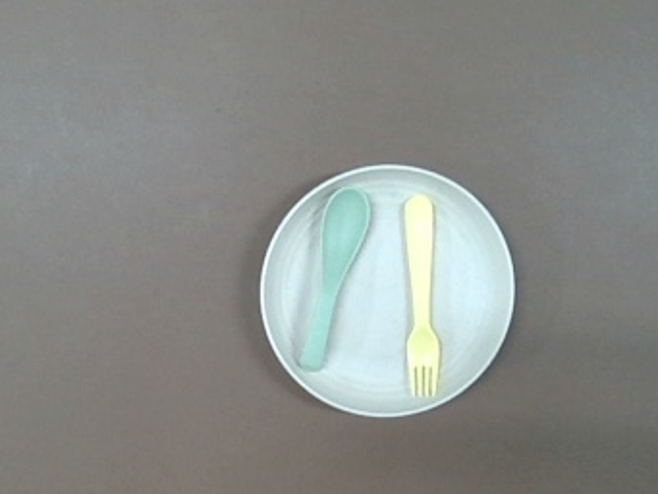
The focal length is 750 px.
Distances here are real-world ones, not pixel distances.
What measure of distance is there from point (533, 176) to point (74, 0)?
38.8 cm

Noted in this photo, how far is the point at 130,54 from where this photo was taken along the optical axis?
0.597 m

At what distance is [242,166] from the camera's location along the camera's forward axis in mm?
606

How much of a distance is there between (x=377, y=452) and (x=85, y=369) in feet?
0.832

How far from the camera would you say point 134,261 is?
1.975 ft

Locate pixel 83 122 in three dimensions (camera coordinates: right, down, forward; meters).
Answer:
(-0.196, -0.099, 0.596)

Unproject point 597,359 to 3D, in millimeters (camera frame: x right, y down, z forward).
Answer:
(220, 94, 629)

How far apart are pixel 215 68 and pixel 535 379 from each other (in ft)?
1.187

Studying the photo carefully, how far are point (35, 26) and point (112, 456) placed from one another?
0.354 m

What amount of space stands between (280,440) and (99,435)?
0.503ft

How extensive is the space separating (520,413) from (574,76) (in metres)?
0.273

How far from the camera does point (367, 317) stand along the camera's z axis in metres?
0.615

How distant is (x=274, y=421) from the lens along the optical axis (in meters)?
0.614

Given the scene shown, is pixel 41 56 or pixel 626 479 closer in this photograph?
pixel 41 56

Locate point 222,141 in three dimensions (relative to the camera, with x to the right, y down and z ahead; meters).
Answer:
(-0.086, -0.083, 0.604)

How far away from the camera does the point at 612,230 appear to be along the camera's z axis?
0.626 m

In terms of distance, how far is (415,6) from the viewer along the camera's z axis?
0.610 metres

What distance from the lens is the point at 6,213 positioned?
594 mm

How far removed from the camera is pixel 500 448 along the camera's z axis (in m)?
0.626
